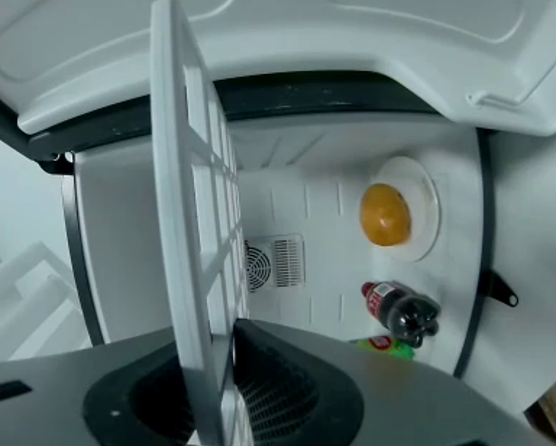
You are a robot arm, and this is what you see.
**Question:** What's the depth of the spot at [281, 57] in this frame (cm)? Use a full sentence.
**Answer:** The spot at [281, 57] has a depth from the camera of 9 cm.

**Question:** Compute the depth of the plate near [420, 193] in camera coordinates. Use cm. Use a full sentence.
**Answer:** The z-distance from the camera to the plate near [420, 193] is 27 cm.

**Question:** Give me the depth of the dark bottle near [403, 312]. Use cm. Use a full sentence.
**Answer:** The camera depth at the dark bottle near [403, 312] is 26 cm.

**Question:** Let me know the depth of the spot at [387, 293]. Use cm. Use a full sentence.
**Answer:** In camera coordinates, the spot at [387, 293] has a depth of 31 cm.

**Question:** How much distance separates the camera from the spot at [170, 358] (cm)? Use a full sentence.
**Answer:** The z-distance from the camera to the spot at [170, 358] is 6 cm.

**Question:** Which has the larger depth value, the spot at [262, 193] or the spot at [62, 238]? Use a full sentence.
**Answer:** Of the pair the spot at [262, 193] and the spot at [62, 238], the one farther out is the spot at [62, 238].

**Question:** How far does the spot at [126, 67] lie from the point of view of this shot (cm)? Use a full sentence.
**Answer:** The spot at [126, 67] is at a depth of 8 cm.

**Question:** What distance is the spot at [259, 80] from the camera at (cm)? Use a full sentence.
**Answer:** Along the camera's viewing axis, the spot at [259, 80] is 10 cm out.

